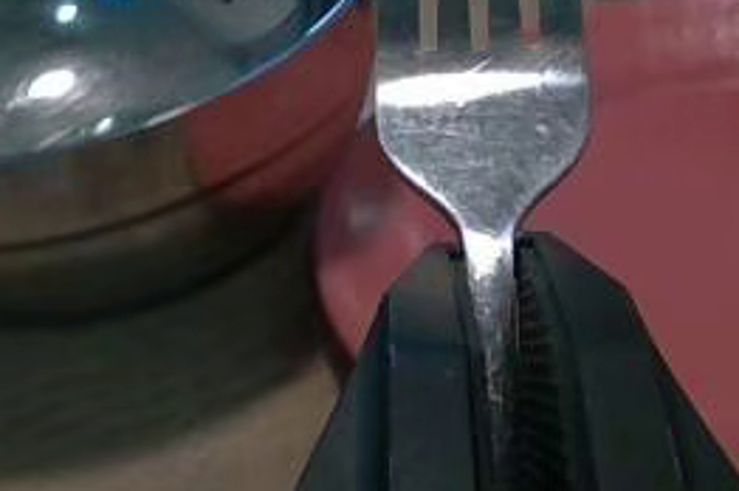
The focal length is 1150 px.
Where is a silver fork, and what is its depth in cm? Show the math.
Location: (478, 119)
Edges: (376, 101), (588, 101)
Size in pixels = 588 - 376 = 212 px
Physical size ≈ 2.3 cm
Depth = focal length · physical size / size in pixels = 1150 · 2.3 / 212 = 12.5 cm
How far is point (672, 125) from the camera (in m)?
0.305
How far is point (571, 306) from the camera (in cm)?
9.0
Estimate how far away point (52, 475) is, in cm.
24.2
